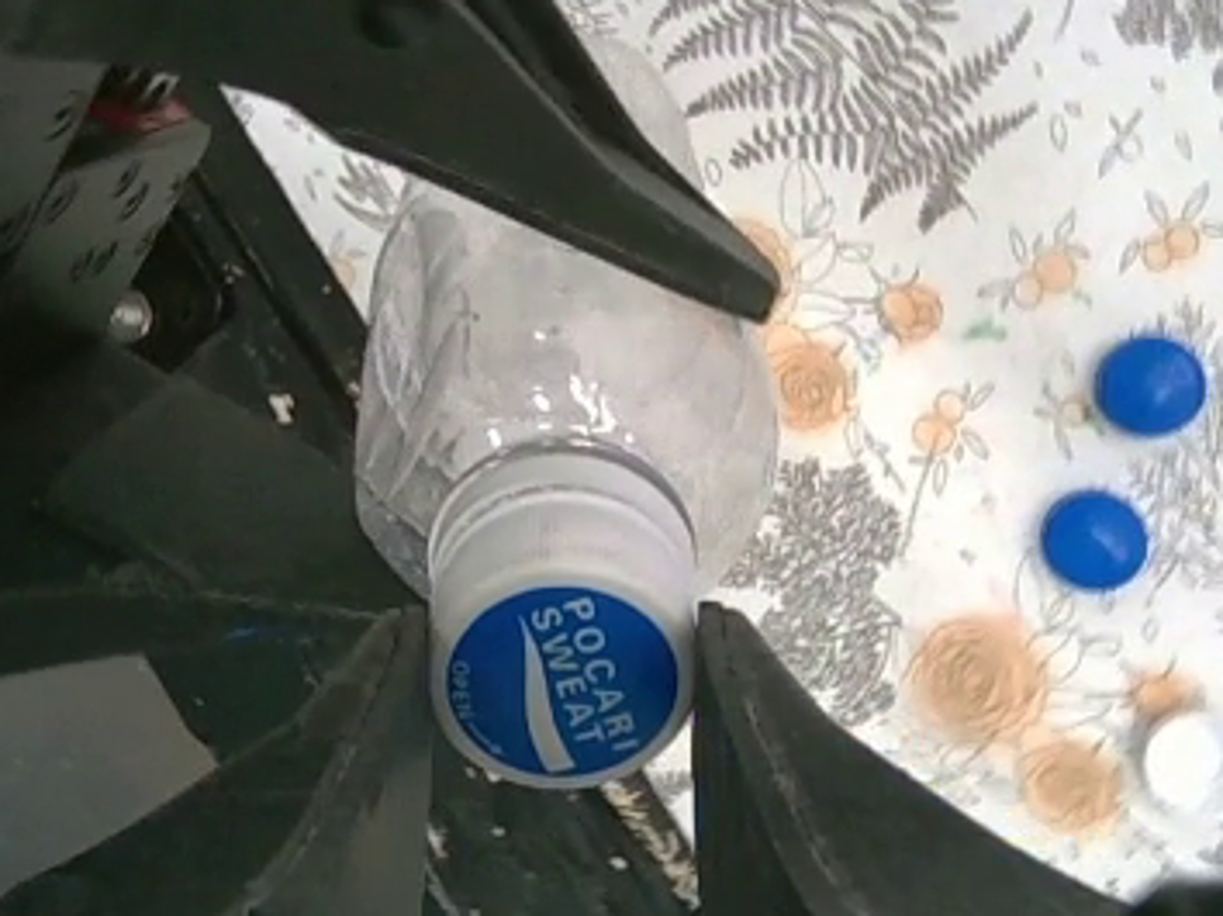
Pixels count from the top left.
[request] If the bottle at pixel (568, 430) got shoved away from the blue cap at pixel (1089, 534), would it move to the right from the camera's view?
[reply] no
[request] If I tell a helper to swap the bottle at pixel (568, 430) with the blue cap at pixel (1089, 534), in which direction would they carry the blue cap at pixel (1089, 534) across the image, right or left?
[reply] left
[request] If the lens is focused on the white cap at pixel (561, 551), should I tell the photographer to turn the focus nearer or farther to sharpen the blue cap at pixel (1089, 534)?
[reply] farther
